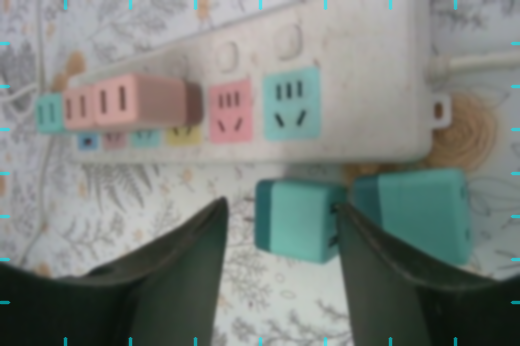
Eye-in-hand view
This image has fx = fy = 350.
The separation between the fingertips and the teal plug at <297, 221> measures 3.4 cm.
